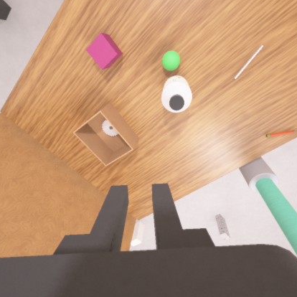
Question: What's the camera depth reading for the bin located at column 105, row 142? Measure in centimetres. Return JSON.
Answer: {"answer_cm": 57.7}

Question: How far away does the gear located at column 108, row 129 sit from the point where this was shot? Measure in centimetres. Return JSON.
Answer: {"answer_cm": 54.3}

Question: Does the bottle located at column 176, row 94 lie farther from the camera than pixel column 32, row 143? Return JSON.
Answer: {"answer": false}

